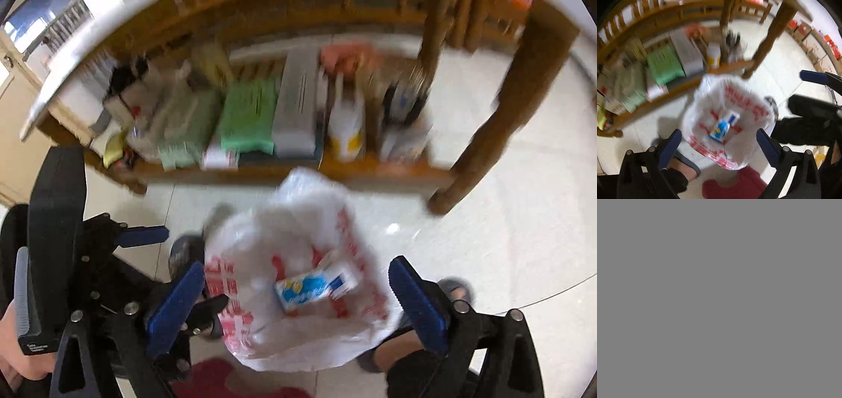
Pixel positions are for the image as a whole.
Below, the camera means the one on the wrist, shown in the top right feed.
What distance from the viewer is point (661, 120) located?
1.387ft

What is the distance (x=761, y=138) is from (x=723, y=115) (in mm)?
318

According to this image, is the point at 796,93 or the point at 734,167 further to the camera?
the point at 796,93

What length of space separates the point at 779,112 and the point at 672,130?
0.648m

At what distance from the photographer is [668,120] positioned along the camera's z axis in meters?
0.430

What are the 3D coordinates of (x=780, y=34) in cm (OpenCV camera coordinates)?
(22.4, -25.0, 21.6)

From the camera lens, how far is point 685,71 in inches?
10.89

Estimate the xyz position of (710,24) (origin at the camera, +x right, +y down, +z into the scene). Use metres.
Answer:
(-0.084, -0.765, 0.678)

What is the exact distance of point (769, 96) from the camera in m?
0.529

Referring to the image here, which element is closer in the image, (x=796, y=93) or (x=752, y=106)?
(x=752, y=106)

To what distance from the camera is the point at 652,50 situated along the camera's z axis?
10.93 inches

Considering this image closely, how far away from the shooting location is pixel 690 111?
9.42 inches

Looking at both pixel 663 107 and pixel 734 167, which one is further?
pixel 663 107

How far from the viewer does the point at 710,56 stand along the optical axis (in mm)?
285

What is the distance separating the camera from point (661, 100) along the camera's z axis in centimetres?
30.5

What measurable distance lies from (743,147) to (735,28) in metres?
1.071

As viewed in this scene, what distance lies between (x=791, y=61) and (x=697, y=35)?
1.002 meters
